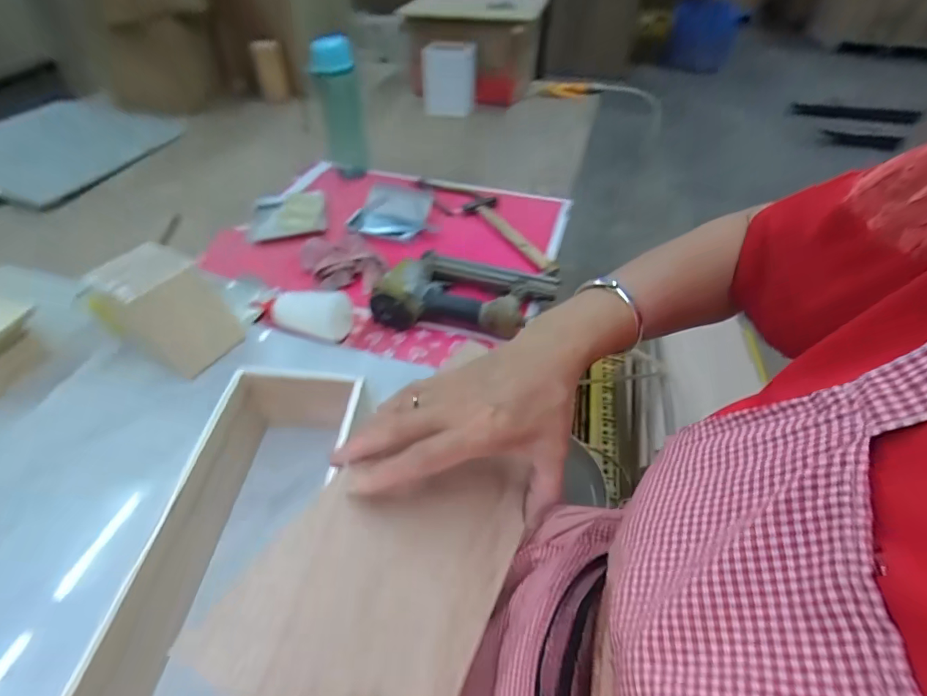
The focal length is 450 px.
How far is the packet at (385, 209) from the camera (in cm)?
81.4
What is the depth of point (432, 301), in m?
0.601
